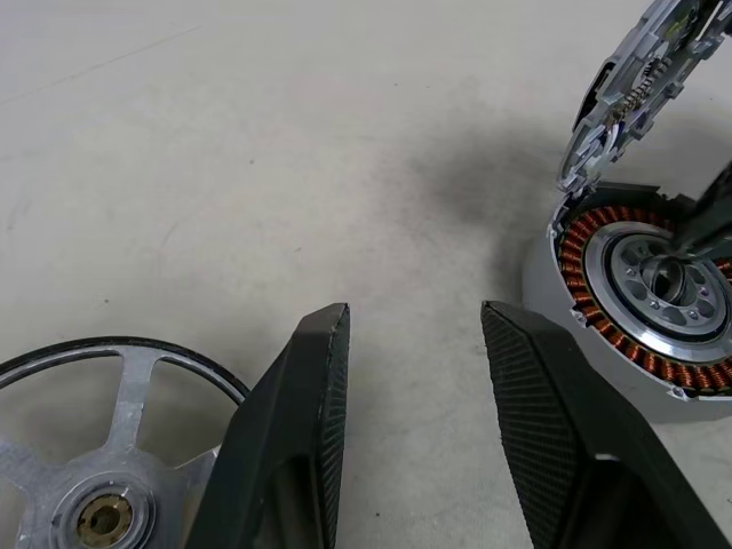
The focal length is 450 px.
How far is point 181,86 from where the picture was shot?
216 millimetres

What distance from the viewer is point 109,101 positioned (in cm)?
20.3

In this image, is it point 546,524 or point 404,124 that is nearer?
point 546,524

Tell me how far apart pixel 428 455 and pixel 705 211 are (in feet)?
0.403

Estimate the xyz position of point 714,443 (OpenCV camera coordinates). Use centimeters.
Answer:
(12.1, 5.7, 15.5)

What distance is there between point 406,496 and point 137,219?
135 millimetres

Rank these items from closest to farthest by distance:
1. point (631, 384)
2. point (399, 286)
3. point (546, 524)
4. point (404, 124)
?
point (546, 524), point (631, 384), point (399, 286), point (404, 124)

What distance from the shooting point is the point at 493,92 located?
0.253 m

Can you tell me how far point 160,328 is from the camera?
14.5 cm

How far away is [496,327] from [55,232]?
0.155 metres

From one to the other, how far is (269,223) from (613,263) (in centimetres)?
13.0

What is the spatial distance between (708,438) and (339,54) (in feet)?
0.802

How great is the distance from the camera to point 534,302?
16.2cm

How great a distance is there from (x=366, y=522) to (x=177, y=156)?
0.517 feet

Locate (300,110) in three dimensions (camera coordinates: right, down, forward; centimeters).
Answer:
(-3.2, -8.2, 21.9)

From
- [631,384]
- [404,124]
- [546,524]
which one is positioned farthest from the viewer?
[404,124]

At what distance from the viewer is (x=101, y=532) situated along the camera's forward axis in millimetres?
99

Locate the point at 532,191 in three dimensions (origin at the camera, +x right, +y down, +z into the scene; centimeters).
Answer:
(7.8, -4.1, 21.3)

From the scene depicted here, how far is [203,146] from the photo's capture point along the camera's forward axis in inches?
7.69

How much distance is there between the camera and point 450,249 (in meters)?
0.186

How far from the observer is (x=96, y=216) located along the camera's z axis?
0.166m

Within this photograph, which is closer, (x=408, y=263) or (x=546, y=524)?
(x=546, y=524)

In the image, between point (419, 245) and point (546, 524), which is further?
point (419, 245)
